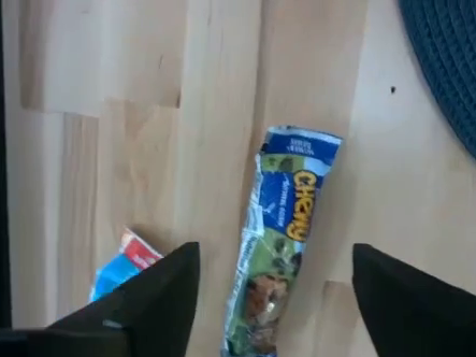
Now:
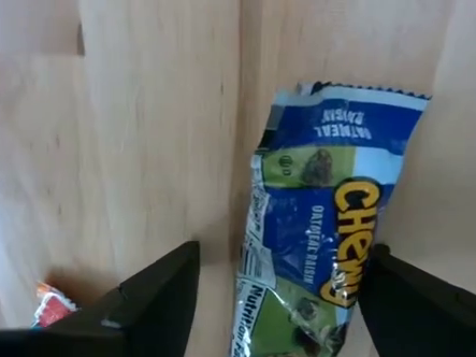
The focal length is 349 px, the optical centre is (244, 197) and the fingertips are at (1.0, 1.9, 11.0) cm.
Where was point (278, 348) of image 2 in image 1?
[263, 271]
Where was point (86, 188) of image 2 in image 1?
[165, 177]
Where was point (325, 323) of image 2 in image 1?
[288, 252]
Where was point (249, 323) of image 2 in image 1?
[248, 256]
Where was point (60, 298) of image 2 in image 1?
[139, 239]
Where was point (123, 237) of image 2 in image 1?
[180, 207]
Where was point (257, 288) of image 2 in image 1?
[253, 237]
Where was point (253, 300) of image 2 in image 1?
[250, 243]
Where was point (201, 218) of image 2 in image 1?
[227, 196]
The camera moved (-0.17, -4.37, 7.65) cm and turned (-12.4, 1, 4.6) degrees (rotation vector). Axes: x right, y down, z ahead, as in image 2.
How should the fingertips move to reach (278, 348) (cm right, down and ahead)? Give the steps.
Match in image 1: (263, 271)
Lens distortion: small
Without the rotation = (263, 271) rotated by (12.4, -1, -4.6) degrees = (259, 193)
Shift in y = 193 - 348 = -155 px
Pixels from centre = 193 - 197 = -4 px
Depth = (focal length · move down - pixels from centre · move ahead) / shift = (349 · (-4.37) - (-4) · 7.65) / (-155) = (-1525.13 - (-30.6)) / (-155) = -1494.53 / (-155) = 9.6 cm
Right of the camera = (x - centre x) · depth / focal length = (278 - 244) · 9.6 / 349 = 0.9 cm
Down from the camera = (y - centre y) · depth / focal length = (348 - 197) · 9.6 / 349 = 4.2 cm
From the fingertips = (right, down, depth) - fingertips = (0.9, 4.2, 9.6) - (1.0, 1.9, 11.0) = (-0.1, 2.3, -1.4) cm
Between the fingers? maybe
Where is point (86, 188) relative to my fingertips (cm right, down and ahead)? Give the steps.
Match in image 1: (165, 177)
Lens distortion: small
Without the rotation = (165, 177) rotated by (12.4, -1, -4.6) degrees = (151, 106)
Shift in y = 106 - 188 = -82 px
Pixels from centre = 106 - 197 = -91 px
Depth = (focal length · move down - pixels from centre · move ahead) / shift = (349 · (-4.37) - (-91) · 7.65) / (-82) = (-1525.13 - (-696.15)) / (-82) = -828.98 / (-82) = 10.1 cm
Right of the camera = (x - centre x) · depth / focal length = (86 - 244) · 10.1 / 349 = -4.6 cm
Down from the camera = (y - centre y) · depth / focal length = (188 - 197) · 10.1 / 349 = -0.3 cm
From the fingertips = (right, down, depth) - fingertips = (-4.6, -0.3, 10.1) - (1.0, 1.9, 11.0) = (-5.6, -2.2, -0.9) cm
Between the fingers? no
